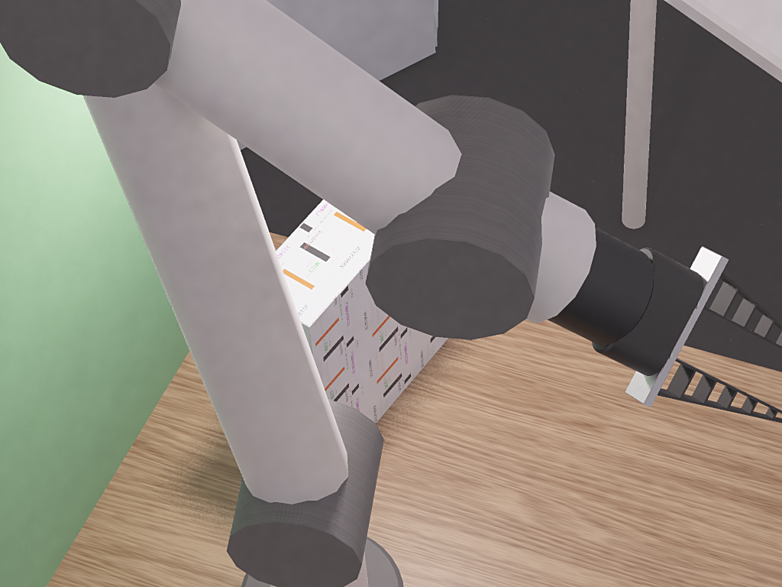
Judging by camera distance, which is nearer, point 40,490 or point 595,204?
point 40,490

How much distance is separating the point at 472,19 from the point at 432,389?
49.58 inches

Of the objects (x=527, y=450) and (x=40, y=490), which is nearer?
(x=40, y=490)

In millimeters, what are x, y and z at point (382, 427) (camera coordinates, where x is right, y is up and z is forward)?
(-7, -107, 1987)

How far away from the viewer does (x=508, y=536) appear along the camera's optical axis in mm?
1922

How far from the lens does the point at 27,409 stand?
1.777m

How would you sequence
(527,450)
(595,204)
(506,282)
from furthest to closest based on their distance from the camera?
(595,204)
(527,450)
(506,282)

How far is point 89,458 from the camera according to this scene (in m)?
1.916

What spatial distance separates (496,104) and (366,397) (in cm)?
58.1

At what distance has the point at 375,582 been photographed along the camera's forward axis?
186.5cm

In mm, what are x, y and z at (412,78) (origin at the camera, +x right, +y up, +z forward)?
(26, 271, 3135)

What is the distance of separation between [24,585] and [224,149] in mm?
572

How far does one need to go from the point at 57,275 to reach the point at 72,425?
0.517 ft

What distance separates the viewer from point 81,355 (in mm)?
1837

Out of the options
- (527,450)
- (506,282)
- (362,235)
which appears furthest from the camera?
(527,450)

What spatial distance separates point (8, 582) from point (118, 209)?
29.0 cm

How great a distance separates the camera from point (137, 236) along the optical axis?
186.2cm

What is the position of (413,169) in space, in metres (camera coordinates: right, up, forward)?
(0.012, 0.068, 1.361)

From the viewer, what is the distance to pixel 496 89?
311.7 centimetres

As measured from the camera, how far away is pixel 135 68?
1.311 metres

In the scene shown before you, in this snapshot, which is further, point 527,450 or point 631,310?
point 527,450

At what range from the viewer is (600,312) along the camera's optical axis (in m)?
1.435

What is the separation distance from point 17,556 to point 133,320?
201 mm
